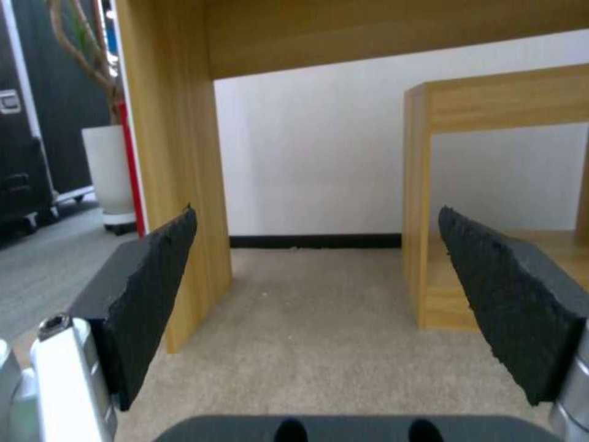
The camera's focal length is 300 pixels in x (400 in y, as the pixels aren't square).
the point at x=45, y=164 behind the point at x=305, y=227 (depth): 2.0 ft
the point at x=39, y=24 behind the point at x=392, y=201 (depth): 2.5 ft
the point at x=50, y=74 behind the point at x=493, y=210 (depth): 3.0 ft
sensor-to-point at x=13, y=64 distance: 6.3 ft
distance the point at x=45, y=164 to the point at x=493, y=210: 8.7 ft
